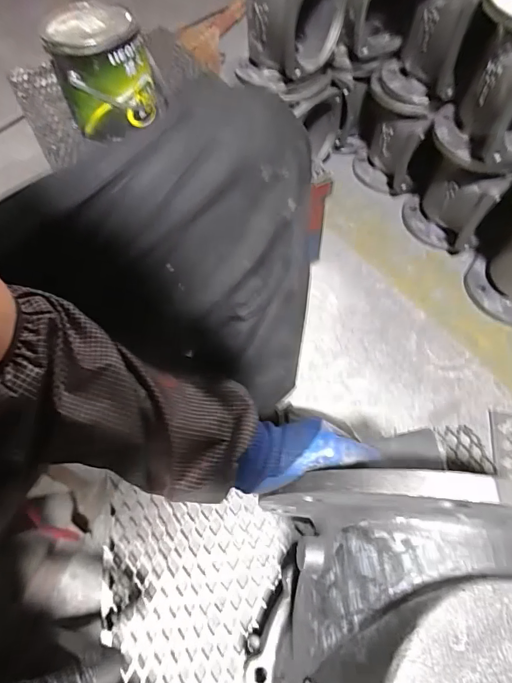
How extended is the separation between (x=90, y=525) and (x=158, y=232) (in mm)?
482

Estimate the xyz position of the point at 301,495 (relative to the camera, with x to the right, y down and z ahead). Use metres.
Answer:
(0.038, 0.131, 0.339)

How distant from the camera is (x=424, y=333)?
2.341 ft

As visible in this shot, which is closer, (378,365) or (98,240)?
(98,240)

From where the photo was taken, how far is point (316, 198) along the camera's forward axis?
25.26 inches

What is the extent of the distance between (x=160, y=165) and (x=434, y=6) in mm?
606

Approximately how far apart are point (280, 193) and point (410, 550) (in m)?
0.29

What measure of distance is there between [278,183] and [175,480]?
236mm

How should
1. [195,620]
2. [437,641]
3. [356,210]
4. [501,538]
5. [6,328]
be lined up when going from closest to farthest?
[6,328]
[437,641]
[501,538]
[195,620]
[356,210]

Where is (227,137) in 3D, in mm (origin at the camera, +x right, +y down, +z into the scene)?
(-19, -140, 264)

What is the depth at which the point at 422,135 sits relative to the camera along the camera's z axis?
72.5cm

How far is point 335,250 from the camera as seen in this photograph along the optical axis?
0.80 meters

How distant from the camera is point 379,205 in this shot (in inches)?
33.46

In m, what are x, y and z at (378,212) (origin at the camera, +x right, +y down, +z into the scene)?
(0.260, -0.275, 0.838)

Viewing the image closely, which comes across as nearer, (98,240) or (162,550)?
(98,240)

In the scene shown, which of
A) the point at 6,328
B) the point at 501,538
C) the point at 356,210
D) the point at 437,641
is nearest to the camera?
the point at 6,328

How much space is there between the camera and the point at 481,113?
600mm

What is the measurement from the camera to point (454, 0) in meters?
0.57

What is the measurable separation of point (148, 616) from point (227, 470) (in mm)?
356

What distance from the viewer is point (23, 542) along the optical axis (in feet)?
1.84

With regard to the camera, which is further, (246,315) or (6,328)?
(246,315)

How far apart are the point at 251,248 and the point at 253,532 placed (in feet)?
1.40

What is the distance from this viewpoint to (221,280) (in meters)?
0.32
